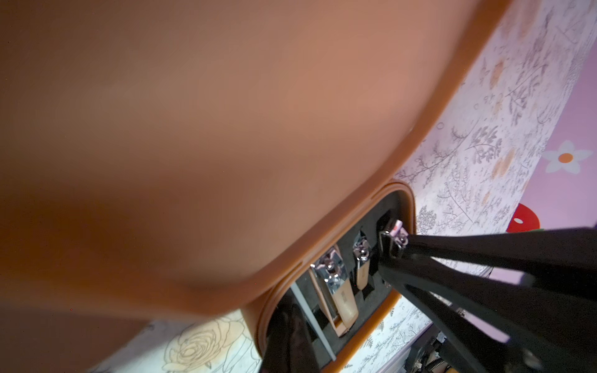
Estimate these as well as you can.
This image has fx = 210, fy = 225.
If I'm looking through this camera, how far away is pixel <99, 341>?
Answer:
Maybe 6.7 cm.
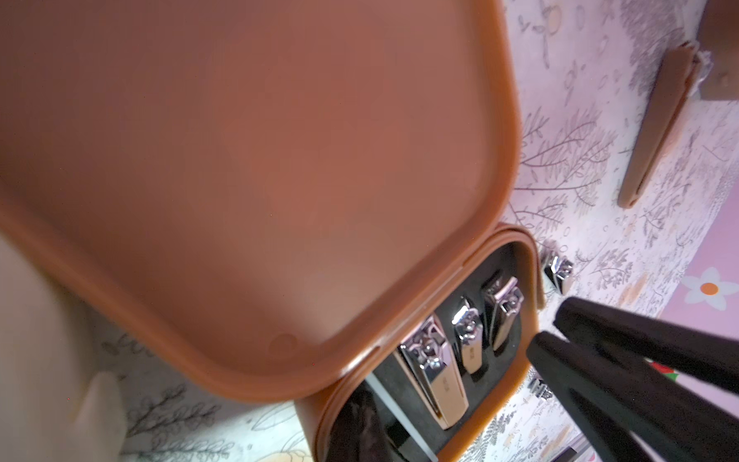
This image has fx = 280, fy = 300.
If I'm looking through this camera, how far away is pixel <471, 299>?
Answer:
Maybe 10.9 cm.
